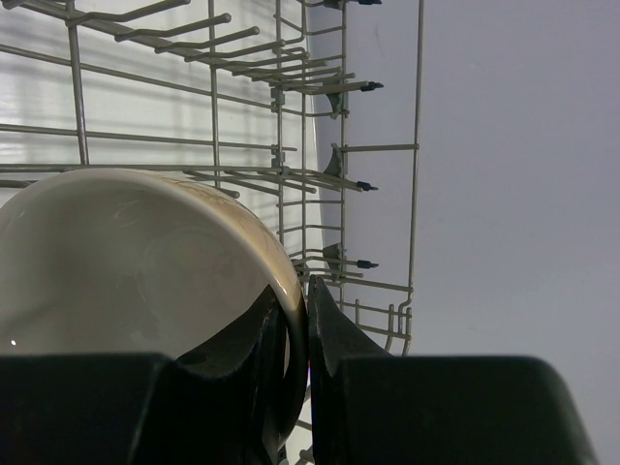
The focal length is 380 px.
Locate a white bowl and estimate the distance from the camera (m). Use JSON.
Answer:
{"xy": [127, 262], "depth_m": 0.163}

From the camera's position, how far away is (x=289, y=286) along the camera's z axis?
0.12m

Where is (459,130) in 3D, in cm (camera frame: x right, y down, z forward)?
(18.3, -13.0, 47.1)

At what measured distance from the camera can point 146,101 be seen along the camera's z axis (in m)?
0.29

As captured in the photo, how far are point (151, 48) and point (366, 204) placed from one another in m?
0.35

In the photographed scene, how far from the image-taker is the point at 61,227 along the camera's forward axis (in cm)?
13.8

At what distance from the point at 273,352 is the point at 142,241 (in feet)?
0.30

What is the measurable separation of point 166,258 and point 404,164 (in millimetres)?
408

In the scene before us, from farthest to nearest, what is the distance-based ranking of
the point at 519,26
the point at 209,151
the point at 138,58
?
the point at 519,26
the point at 209,151
the point at 138,58

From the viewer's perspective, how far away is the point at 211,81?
1.104 feet

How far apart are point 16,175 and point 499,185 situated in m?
0.47

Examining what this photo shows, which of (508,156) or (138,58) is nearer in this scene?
(138,58)

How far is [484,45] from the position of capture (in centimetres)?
43.9

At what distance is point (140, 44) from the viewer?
0.921 feet

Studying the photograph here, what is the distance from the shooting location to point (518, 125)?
0.44 metres

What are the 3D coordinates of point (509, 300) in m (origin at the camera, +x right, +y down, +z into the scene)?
(0.248, 0.082, 0.478)

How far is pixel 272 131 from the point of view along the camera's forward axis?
415mm

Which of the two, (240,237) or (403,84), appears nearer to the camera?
(240,237)
